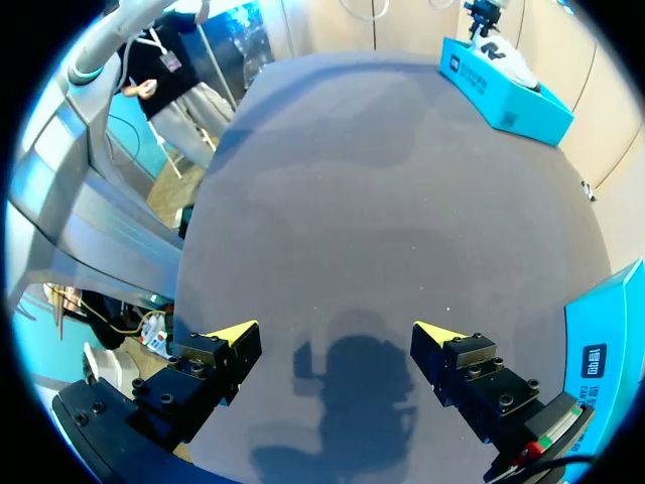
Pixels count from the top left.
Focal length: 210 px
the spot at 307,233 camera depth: 28.1 centimetres
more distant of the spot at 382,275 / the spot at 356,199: The spot at 356,199
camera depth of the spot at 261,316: 24.6 centimetres
